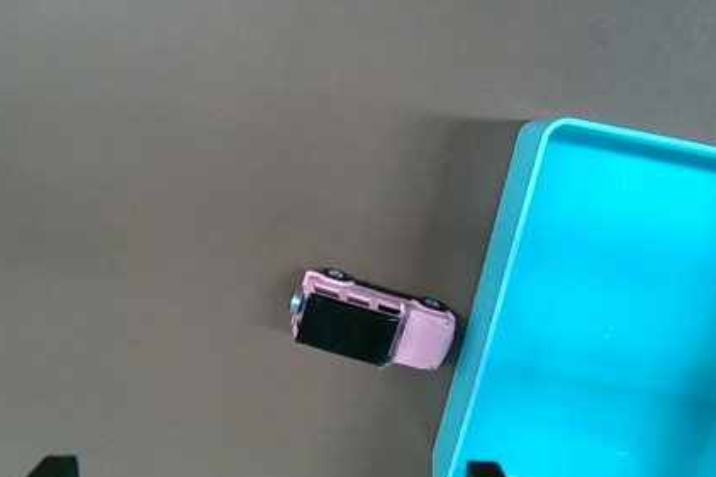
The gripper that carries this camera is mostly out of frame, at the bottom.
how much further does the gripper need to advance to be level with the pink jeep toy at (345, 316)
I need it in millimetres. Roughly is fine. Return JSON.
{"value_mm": 296}
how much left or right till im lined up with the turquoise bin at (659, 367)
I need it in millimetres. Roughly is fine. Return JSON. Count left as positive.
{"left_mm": -275}
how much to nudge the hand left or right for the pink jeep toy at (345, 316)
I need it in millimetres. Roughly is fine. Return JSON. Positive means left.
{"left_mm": -30}
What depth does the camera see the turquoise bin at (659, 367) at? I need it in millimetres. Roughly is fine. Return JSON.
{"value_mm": 505}
